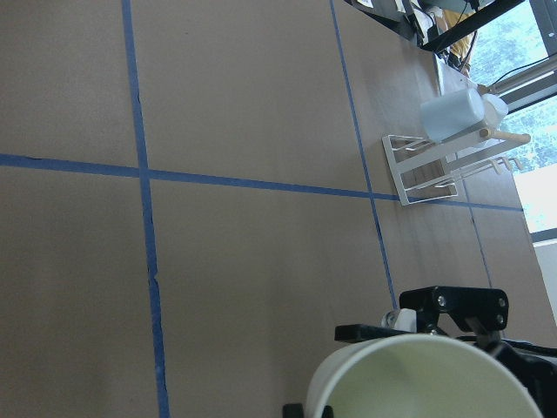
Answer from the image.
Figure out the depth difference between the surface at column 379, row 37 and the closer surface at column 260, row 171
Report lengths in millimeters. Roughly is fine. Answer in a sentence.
The offset in depth of the surface at column 379, row 37 relative to the surface at column 260, row 171 is 340 millimeters.
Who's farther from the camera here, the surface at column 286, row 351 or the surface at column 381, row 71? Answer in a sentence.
Of the pair the surface at column 286, row 351 and the surface at column 381, row 71, the one farther out is the surface at column 381, row 71.
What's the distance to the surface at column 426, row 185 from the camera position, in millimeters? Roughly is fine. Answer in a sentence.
The camera sees the surface at column 426, row 185 at a depth of 758 millimeters.
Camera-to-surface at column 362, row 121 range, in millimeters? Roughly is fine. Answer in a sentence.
The surface at column 362, row 121 has a depth from the camera of 716 millimeters.
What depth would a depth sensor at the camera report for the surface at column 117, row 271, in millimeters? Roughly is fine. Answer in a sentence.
The surface at column 117, row 271 lies at roughly 360 millimeters from the camera.
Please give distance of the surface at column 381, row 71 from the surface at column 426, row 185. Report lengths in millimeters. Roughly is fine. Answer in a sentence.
Measured point to point, the surface at column 381, row 71 and the surface at column 426, row 185 are 250 millimeters apart.
